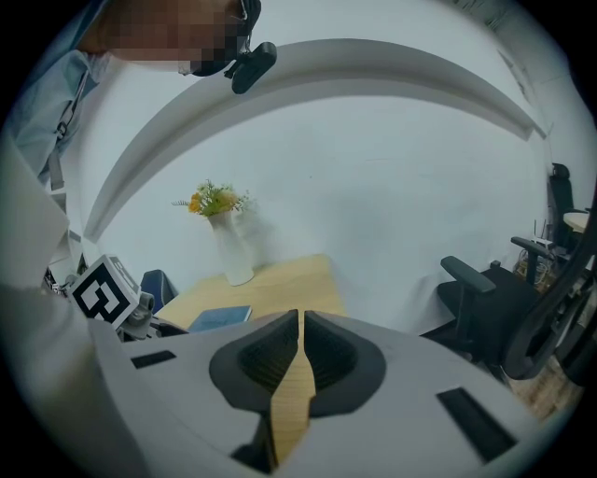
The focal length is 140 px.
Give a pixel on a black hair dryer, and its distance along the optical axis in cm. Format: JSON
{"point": null, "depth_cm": null}

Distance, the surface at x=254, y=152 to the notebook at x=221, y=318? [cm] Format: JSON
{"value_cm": 56.1}

